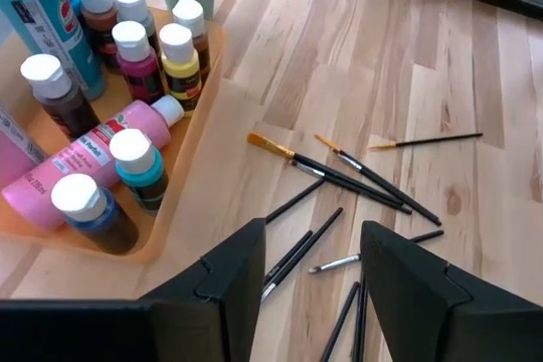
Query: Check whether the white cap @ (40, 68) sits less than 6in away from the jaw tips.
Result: No.
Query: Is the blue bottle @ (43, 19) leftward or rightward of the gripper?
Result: Left.
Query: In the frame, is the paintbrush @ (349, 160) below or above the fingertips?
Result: Above.
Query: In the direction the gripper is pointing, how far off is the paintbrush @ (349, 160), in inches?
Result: Roughly 10.1in.
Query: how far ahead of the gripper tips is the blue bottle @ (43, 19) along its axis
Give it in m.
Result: Roughly 0.190m.
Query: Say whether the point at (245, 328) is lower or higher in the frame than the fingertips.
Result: Lower.
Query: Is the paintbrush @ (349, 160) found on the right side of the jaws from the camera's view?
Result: Yes.
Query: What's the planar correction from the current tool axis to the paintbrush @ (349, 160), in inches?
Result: Right: 2.4in, down: 1.8in.
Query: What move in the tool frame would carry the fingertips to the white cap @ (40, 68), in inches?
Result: Left: 7.7in, up: 2.1in, forward: 6.3in.
